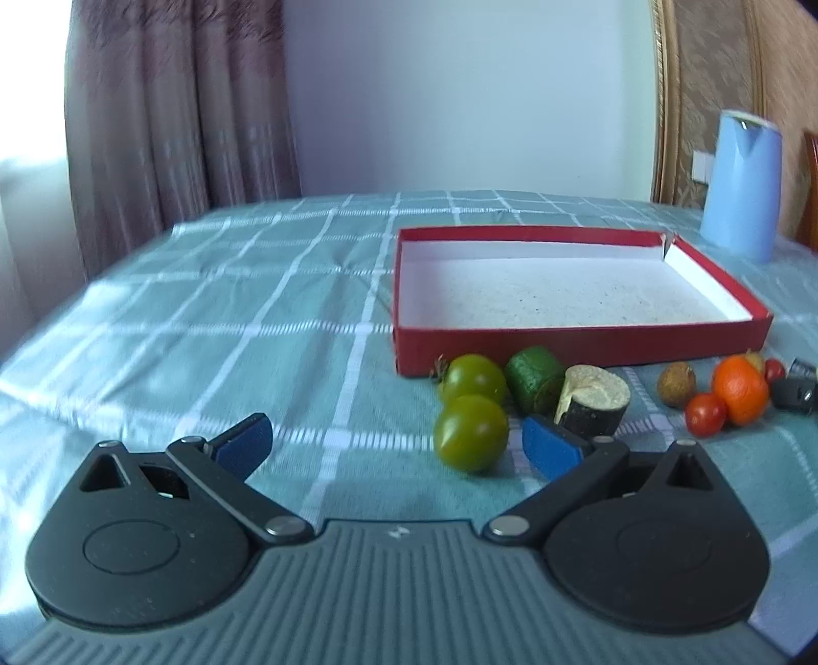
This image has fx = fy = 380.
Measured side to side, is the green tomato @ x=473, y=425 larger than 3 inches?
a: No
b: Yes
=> a
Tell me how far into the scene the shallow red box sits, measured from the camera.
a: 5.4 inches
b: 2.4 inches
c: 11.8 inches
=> c
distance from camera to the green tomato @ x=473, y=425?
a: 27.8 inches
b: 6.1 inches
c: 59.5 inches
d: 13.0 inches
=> b
